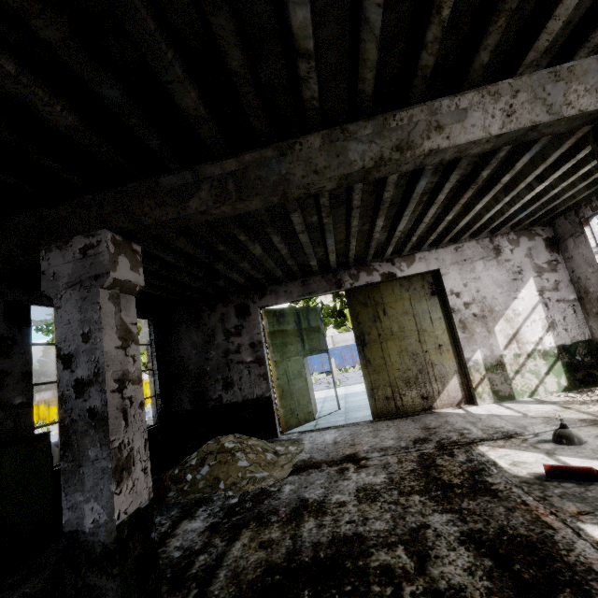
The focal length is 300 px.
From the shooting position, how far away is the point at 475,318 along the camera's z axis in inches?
329

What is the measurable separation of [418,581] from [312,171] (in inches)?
160

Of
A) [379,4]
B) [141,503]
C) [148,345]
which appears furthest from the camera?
[148,345]

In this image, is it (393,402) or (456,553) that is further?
(393,402)

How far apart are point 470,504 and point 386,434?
3361 millimetres

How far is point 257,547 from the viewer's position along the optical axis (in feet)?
12.3

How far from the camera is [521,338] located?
811cm

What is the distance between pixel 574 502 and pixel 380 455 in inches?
119

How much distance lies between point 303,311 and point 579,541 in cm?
855

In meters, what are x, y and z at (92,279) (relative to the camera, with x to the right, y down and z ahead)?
(-2.19, -0.20, 3.16)

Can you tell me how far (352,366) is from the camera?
28188 millimetres

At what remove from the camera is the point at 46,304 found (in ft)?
20.1

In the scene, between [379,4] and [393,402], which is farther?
[393,402]

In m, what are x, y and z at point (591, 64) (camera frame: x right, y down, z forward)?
(2.64, -2.11, 2.70)

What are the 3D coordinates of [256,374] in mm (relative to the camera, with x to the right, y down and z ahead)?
(-1283, 2270, 9023)

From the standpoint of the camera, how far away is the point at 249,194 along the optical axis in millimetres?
3176

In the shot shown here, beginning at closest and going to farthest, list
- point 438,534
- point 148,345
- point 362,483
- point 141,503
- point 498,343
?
point 141,503 < point 438,534 < point 362,483 < point 498,343 < point 148,345

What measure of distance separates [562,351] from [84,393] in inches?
409

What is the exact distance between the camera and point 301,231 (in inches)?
225

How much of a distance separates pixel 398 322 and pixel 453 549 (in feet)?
20.6

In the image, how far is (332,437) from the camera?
303 inches

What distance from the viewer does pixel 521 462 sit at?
4574 mm

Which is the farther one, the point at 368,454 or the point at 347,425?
the point at 347,425
